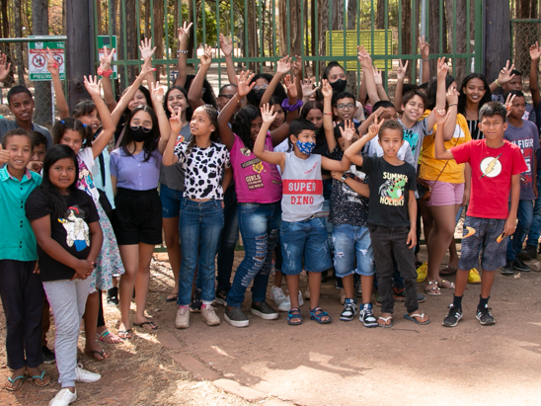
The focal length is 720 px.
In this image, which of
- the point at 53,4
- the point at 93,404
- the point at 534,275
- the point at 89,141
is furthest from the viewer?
the point at 53,4

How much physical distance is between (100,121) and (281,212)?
57.2 inches

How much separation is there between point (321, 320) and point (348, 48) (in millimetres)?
3072

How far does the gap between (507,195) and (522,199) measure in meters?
1.36

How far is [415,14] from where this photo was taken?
6.37 m

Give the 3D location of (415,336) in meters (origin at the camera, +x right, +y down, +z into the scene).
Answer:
(0.99, 0.91, 4.91)

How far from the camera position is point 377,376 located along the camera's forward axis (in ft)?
14.0

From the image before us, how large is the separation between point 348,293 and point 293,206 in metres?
0.77

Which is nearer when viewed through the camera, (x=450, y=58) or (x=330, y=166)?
(x=330, y=166)

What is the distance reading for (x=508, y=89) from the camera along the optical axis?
640cm

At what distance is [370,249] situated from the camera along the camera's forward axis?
516 cm

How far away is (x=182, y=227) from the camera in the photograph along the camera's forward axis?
523 centimetres

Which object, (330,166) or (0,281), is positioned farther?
(330,166)

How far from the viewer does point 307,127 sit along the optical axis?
514 centimetres

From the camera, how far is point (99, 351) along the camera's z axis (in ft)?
15.8

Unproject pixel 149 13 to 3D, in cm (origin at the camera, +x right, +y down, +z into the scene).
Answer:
(-109, -171, 651)

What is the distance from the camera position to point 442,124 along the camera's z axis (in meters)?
5.41

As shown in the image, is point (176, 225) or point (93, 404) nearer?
point (93, 404)

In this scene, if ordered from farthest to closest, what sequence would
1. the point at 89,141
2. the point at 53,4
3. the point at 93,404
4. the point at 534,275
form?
the point at 53,4, the point at 534,275, the point at 89,141, the point at 93,404

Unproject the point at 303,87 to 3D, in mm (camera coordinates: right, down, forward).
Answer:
(294, -1021, 6339)

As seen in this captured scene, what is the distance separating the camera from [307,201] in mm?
5210

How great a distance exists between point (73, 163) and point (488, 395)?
2.67 m

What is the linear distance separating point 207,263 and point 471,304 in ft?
6.72
